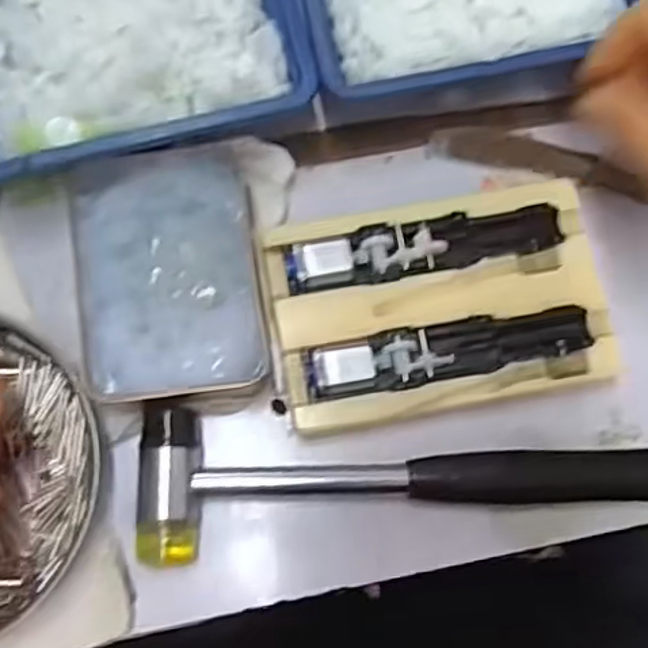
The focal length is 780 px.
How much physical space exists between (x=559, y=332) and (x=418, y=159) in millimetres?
105

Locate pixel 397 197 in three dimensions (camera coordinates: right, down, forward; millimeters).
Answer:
(34, -59, 364)

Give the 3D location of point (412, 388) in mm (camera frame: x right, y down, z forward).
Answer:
(36, 26, 318)

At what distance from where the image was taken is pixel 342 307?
0.33 m

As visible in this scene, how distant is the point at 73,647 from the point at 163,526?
59 millimetres

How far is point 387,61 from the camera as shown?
12.73 inches

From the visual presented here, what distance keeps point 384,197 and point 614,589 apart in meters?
0.25

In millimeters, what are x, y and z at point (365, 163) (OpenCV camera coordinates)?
(19, -75, 366)

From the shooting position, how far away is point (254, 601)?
0.32m

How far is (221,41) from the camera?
1.051 feet

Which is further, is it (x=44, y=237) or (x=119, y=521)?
(x=44, y=237)

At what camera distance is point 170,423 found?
0.32m

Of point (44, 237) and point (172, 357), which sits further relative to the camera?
point (44, 237)

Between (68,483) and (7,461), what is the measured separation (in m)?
0.03

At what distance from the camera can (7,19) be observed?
32.0 centimetres

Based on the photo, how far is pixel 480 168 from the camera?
0.36 metres

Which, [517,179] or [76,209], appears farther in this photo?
[517,179]

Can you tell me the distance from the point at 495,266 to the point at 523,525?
0.11 m

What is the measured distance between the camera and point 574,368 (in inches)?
12.74

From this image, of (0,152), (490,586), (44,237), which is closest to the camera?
(0,152)

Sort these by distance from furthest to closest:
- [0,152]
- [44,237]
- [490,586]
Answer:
1. [490,586]
2. [44,237]
3. [0,152]

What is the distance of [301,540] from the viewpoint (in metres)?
0.32

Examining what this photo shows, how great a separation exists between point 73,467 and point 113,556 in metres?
0.04
